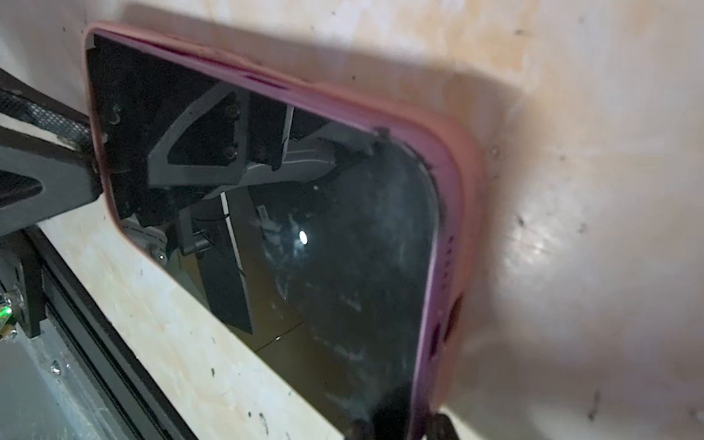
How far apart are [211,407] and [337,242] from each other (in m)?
0.131

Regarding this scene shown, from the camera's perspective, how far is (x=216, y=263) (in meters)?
0.131

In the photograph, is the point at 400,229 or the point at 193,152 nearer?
the point at 400,229

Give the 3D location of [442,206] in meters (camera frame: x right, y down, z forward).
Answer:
(0.016, -0.002, 0.074)

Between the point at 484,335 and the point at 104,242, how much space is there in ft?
0.644

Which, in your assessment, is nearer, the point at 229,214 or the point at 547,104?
the point at 547,104

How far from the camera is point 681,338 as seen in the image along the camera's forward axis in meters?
0.068

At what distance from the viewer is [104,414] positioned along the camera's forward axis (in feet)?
0.914

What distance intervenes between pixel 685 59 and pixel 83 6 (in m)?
0.199

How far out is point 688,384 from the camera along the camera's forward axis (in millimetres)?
69

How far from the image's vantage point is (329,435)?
0.142 meters

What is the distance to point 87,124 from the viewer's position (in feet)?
0.565

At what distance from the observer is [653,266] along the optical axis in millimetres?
68

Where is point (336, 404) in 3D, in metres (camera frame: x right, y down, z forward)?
(-0.003, 0.041, 0.109)

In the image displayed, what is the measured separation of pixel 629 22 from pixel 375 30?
49 millimetres

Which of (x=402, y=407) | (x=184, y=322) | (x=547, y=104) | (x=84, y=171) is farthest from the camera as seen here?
(x=184, y=322)

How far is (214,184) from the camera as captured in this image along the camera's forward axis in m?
0.121

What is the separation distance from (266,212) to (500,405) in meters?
0.067

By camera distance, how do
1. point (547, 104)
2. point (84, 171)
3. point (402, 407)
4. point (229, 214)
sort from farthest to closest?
point (84, 171)
point (229, 214)
point (402, 407)
point (547, 104)

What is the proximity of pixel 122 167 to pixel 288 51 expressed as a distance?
0.080m

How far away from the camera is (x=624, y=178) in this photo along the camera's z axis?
6.7cm

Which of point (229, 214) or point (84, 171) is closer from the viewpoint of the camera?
point (229, 214)

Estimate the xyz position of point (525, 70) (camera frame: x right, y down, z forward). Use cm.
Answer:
(3.0, -2.5, 7.2)
